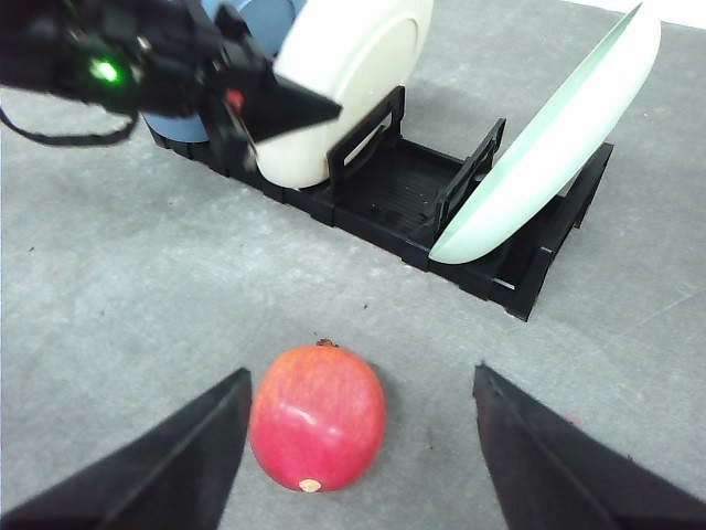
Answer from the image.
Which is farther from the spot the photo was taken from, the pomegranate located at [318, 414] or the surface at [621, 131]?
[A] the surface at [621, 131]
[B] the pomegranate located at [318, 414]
[A]

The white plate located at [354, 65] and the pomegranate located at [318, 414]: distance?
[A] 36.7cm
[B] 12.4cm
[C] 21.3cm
[C]

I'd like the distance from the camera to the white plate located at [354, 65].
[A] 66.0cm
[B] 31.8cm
[B]

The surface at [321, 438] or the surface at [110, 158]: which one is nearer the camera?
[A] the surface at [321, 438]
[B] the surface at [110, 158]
[A]

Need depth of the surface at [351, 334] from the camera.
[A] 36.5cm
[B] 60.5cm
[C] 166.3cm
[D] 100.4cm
[A]

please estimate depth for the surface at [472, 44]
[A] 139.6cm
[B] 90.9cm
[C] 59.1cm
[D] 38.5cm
[C]

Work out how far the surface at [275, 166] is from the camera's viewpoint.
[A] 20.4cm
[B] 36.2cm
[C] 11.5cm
[B]

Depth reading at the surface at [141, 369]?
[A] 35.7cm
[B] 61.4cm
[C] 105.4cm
[A]

